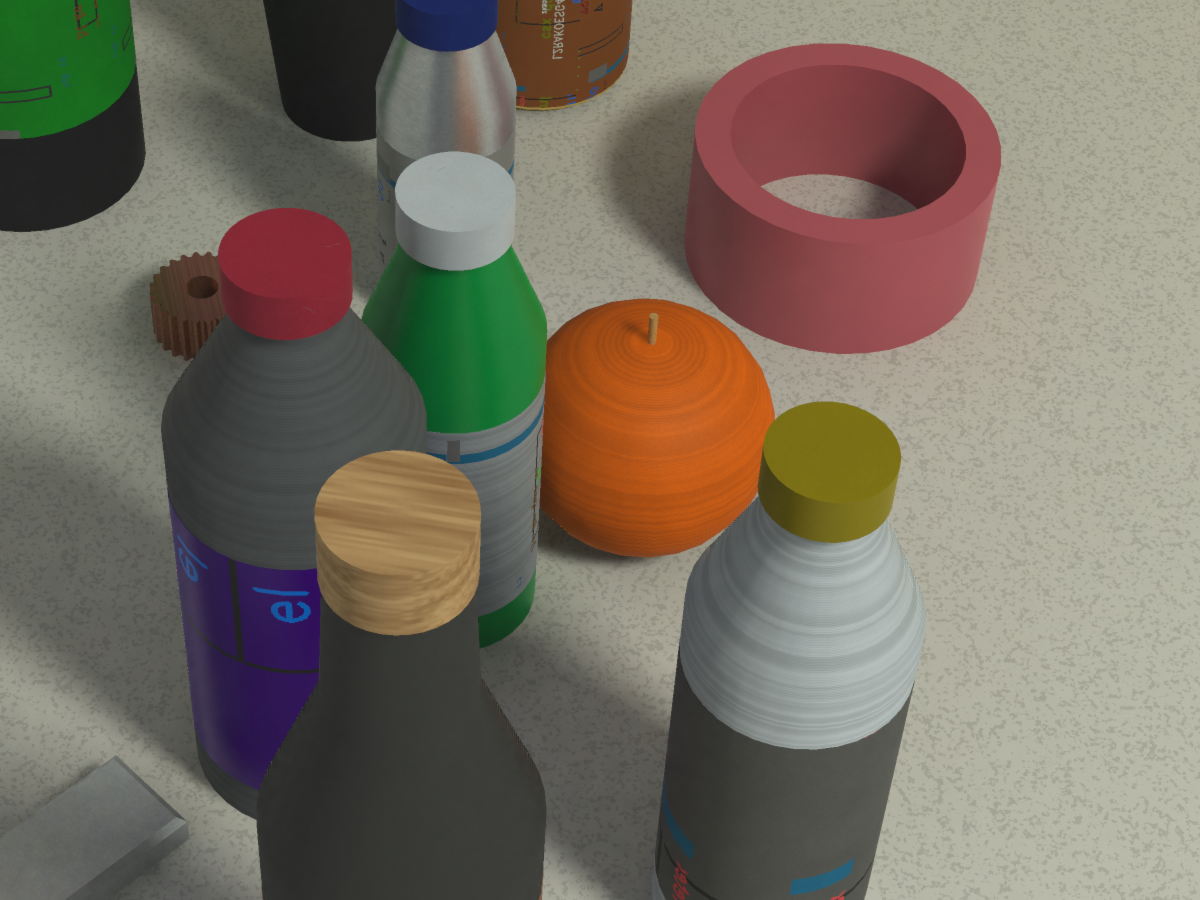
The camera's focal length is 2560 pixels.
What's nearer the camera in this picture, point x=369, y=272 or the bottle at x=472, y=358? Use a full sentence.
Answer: Between point x=369, y=272 and the bottle at x=472, y=358, the one closer to the camera is the bottle at x=472, y=358.
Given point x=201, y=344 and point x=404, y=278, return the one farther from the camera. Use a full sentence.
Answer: Of the two, point x=201, y=344 and point x=404, y=278, the farther is point x=201, y=344.
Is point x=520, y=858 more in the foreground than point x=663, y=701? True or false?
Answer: true
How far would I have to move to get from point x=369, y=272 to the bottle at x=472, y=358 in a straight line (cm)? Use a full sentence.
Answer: Point x=369, y=272 and the bottle at x=472, y=358 sit about 19.5 cm from each other.
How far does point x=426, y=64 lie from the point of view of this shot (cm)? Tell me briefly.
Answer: The distance from the camera to point x=426, y=64 is 74.5 cm.
